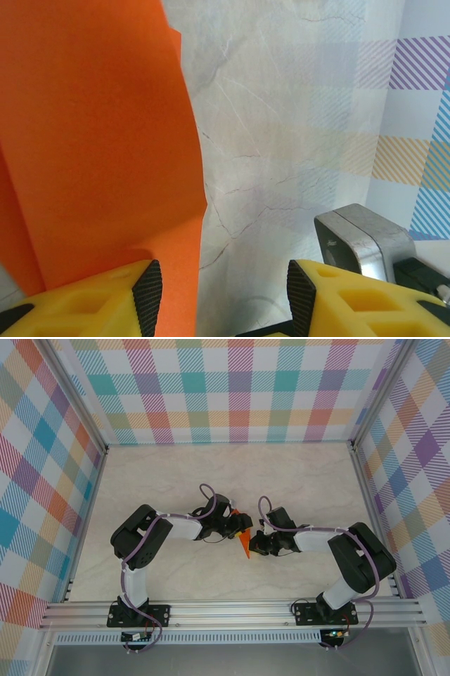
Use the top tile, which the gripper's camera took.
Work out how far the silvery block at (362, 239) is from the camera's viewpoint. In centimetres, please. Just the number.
10.8
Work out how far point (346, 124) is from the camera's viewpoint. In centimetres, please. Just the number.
28.2
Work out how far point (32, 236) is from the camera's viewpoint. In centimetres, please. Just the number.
6.5
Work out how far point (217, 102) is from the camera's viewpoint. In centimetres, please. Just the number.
11.1
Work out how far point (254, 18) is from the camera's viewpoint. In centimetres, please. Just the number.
12.0
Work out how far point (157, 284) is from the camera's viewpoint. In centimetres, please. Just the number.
9.0
